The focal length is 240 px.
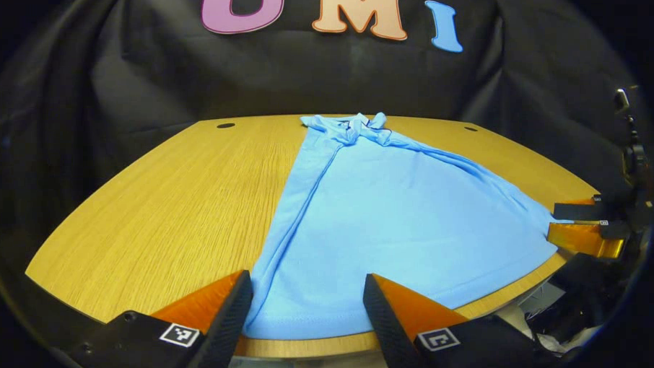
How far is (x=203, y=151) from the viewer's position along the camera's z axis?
0.41 m

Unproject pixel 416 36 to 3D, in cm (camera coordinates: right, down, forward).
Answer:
(33.5, -60.8, 62.8)

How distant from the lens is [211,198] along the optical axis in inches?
9.96

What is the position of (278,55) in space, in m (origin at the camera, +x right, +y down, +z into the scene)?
(-0.145, -0.465, 0.615)

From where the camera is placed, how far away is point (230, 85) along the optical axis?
2.089ft

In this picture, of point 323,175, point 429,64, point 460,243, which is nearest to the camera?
point 460,243

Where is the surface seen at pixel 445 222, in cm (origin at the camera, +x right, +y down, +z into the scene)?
(12.7, 4.6, 22.1)

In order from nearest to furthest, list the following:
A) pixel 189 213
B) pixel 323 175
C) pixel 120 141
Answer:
pixel 189 213
pixel 323 175
pixel 120 141

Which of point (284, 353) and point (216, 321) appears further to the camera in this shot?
point (284, 353)

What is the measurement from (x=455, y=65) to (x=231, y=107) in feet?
2.83

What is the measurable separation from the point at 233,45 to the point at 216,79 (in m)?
0.14

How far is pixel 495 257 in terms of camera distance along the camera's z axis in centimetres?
16.8

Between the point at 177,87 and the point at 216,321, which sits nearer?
the point at 216,321

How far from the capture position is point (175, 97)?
0.59 m

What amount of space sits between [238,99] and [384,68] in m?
0.51

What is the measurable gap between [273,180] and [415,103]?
0.70 meters

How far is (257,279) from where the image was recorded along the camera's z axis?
0.496 ft

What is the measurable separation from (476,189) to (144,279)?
40.8 cm

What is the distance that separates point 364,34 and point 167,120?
0.74 m

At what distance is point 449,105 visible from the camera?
780 millimetres

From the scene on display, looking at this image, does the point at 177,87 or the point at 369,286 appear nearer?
the point at 369,286

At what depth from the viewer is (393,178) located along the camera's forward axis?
0.31 m

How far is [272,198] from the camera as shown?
263mm
